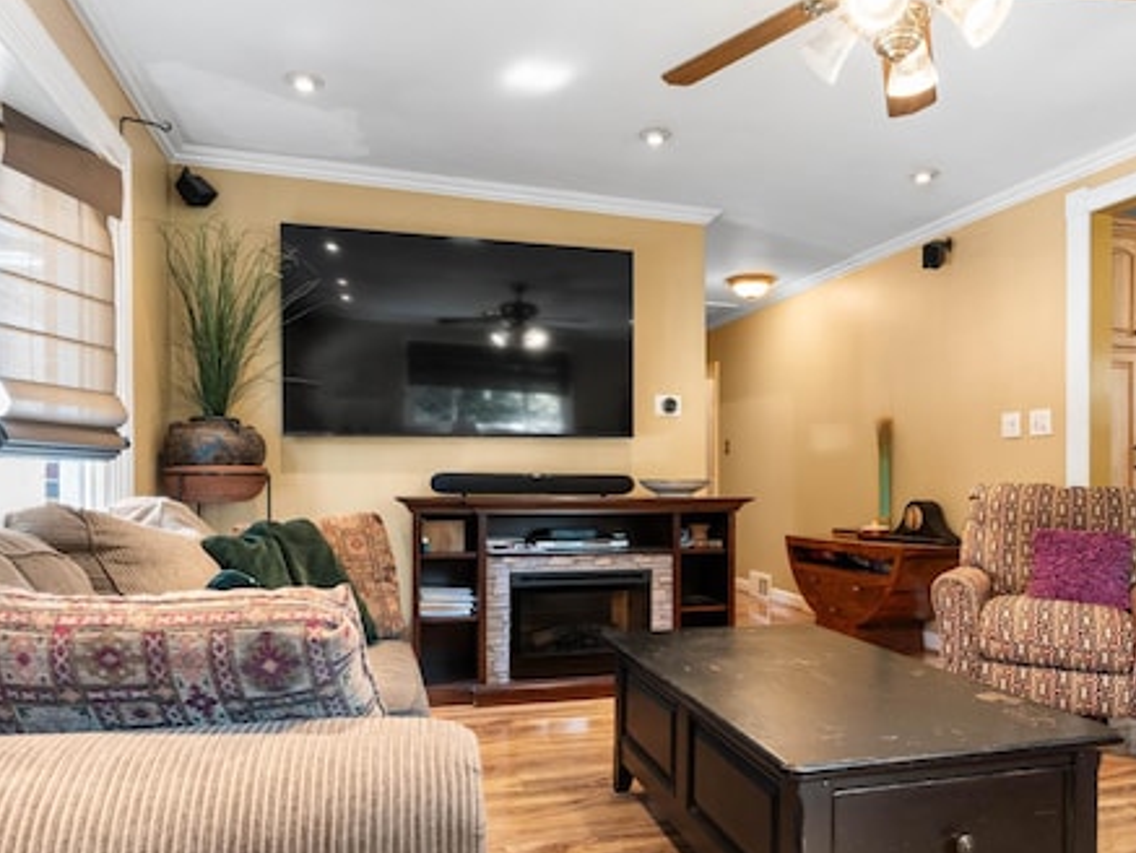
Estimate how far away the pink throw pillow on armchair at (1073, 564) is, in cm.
300.2
